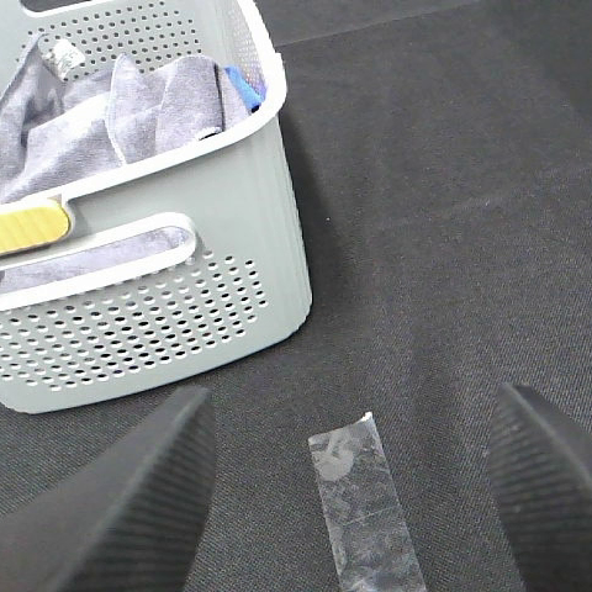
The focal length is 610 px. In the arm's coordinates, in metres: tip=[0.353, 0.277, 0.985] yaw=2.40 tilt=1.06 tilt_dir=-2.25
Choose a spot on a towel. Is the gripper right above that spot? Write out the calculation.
Towel: pixel (94, 119)
Where the gripper would land: below the picture
Error right in the picture ≈ -0.215 m
Error up in the picture ≈ 0.346 m
Picture right, in the arm's axes = (cos(yaw), sin(yaw)) = (cos(2.40), sin(2.40)) = (-0.737, 0.675)
Picture up, in the arm's axes = (-sin(yaw), cos(yaw)) = (-0.675, -0.737)
Move = error right * picture right + error up * picture up = -0.215 * (-0.737, 0.675) + 0.346 * (-0.675, -0.737) = (-0.075, -0.400) m
Goal = tip + move = (0.353, 0.277) + (-0.075, -0.400) = (0.278, -0.123) m
Distance to move = sqrt((-0.075)^2 + (-0.400)^2) = 0.407 m
Lined up (within 0.02 m)? 0.407 >= 0.02, so no
